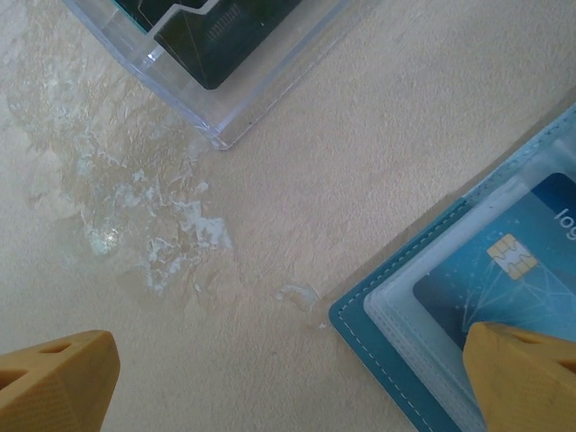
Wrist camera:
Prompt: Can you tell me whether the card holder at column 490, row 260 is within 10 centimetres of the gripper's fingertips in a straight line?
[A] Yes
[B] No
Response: A

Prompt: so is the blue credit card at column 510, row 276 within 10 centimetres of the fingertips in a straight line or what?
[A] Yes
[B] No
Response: A

